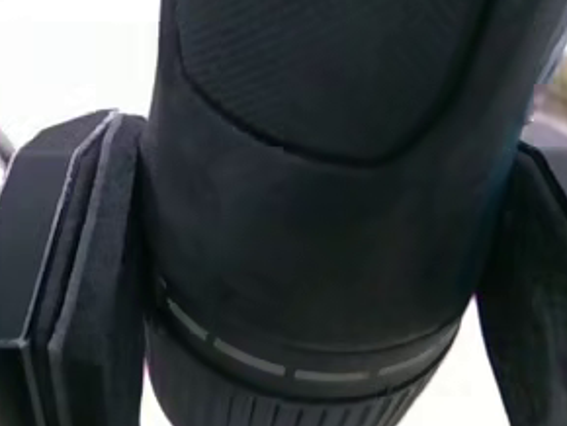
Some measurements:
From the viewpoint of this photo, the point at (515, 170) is 3.1 inches away.
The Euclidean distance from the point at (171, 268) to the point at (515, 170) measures 1.4 inches.
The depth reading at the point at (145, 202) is 3.1 inches.
